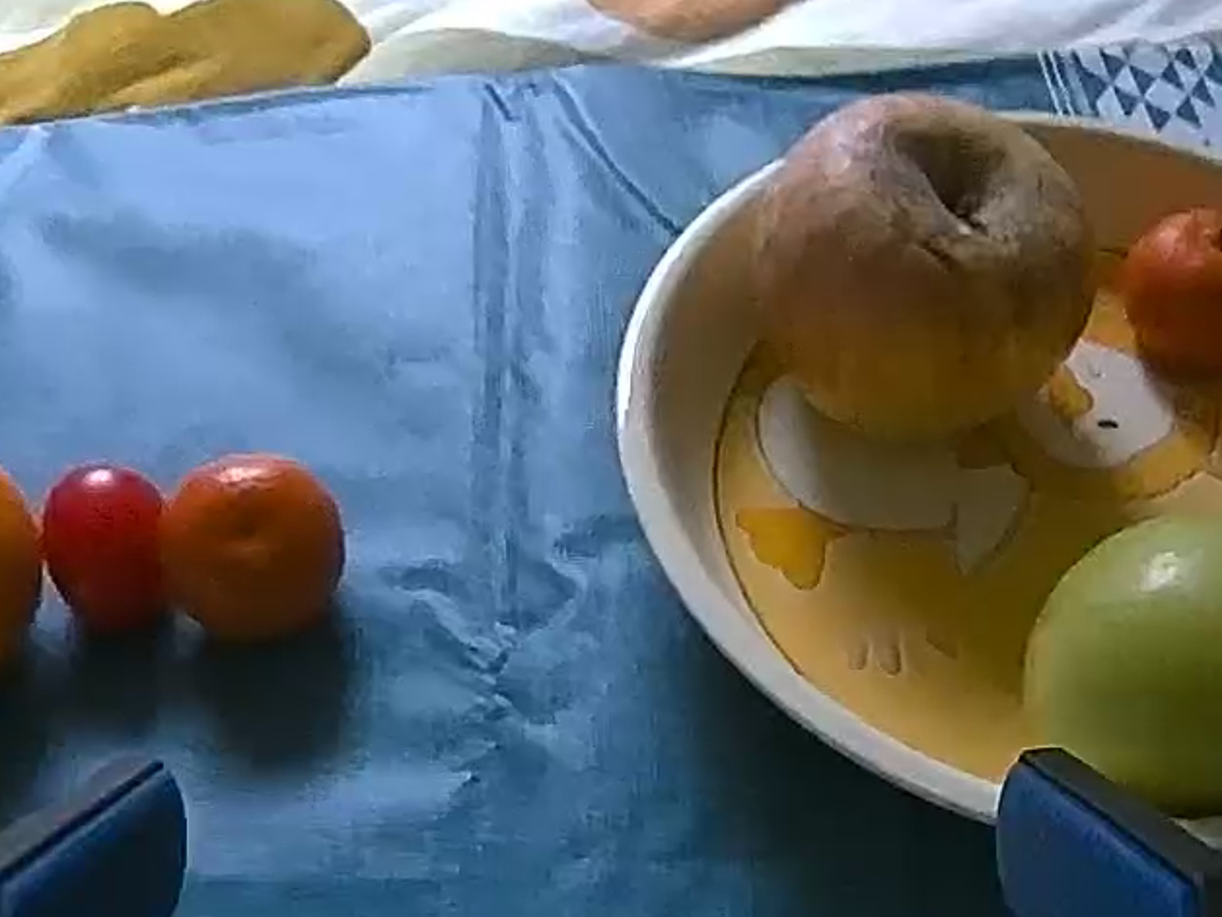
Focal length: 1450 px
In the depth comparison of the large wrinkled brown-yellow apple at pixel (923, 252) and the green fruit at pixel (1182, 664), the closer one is the green fruit.
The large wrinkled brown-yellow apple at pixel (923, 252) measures 7.0 cm across.
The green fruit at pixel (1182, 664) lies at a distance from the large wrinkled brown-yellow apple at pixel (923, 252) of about 9.3 cm.
